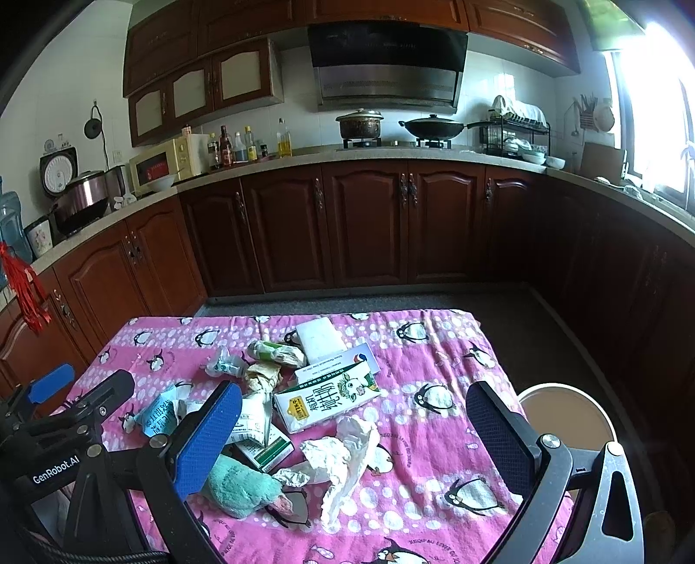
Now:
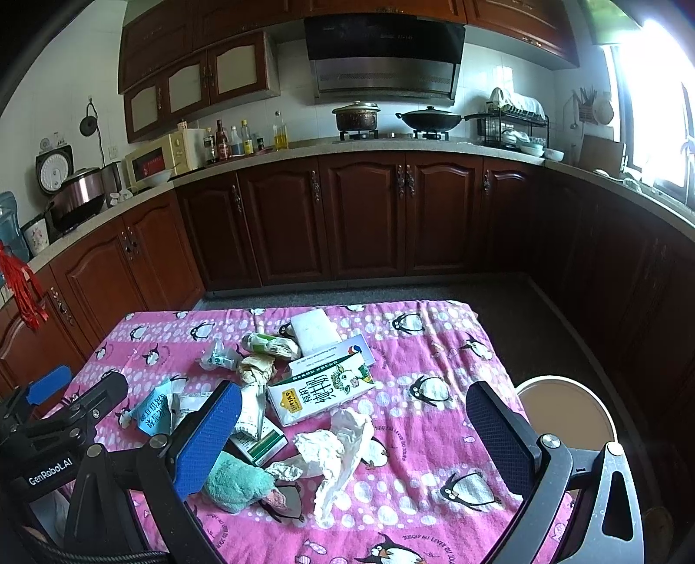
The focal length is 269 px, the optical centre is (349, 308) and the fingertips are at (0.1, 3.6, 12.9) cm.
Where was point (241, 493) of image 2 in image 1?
[248, 499]
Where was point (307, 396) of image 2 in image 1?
[314, 404]
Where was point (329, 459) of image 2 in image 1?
[336, 465]
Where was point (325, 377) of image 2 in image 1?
[331, 385]
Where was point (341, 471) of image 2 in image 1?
[348, 478]
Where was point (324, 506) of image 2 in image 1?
[331, 511]
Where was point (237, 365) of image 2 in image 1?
[243, 372]
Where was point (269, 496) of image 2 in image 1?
[276, 502]
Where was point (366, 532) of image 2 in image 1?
[372, 537]
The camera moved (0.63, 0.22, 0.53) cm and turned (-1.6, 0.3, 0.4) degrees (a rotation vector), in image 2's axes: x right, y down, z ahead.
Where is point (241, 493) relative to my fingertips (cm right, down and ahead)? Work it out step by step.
Match in image 1: (248, 499)
Lens distortion: too large to triangulate
Depth ≈ 19.0 cm
Right of the camera ≈ -10.0 cm
Down from the camera ≈ 17.1 cm
From the fingertips = (right, down, depth) - fingertips = (-10.0, 17.1, 19.0) - (0.1, 3.6, 12.9) = (-10.1, 13.5, 6.1) cm
Between the fingers? no
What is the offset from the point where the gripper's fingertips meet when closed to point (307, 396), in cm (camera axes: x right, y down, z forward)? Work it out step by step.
Match in image 1: (314, 404)
Lens distortion: small
Without the rotation = (314, 404) rotated by (1.6, -0.3, -0.4) degrees = (314, 396)
Disparity in x = 314 - 307 = 7 px, too small to triangulate
Depth ≈ 28.8 cm
Right of the camera ≈ -4.7 cm
Down from the camera ≈ 10.0 cm
From the fingertips = (right, down, depth) - fingertips = (-4.7, 10.0, 28.8) - (0.1, 3.6, 12.9) = (-4.8, 6.4, 15.9) cm
Between the fingers? no
